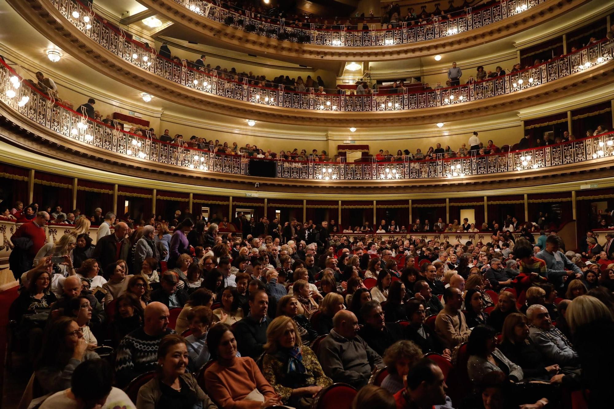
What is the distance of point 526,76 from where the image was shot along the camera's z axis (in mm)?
16719

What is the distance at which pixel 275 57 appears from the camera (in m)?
20.5

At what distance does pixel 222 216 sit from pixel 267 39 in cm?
820

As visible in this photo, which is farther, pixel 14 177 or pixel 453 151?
pixel 453 151

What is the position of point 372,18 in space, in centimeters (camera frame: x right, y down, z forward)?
(335, -945, 2188)

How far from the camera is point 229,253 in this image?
7680mm

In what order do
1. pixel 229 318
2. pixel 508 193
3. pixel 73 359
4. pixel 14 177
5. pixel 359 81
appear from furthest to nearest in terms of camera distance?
1. pixel 359 81
2. pixel 508 193
3. pixel 14 177
4. pixel 229 318
5. pixel 73 359

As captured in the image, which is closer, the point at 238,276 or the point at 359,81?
the point at 238,276

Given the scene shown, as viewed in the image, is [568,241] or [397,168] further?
[397,168]

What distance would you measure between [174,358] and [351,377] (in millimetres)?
1507

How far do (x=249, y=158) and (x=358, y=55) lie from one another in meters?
7.34

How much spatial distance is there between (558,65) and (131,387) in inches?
693

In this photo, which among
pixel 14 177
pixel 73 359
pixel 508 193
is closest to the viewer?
pixel 73 359

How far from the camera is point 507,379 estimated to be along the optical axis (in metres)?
3.02

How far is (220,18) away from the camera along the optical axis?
18266mm

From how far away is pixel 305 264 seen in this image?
8.63m

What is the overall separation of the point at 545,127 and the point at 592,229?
5.44 meters

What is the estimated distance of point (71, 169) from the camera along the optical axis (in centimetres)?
1412

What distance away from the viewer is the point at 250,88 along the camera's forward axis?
61.4ft

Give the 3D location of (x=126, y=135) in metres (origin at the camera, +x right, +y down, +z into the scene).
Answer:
(-6.07, -2.34, 14.50)

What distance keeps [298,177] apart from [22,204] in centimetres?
1039

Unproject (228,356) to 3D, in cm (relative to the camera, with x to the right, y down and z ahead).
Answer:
(-55, 106, 301)

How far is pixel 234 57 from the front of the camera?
20.8 m
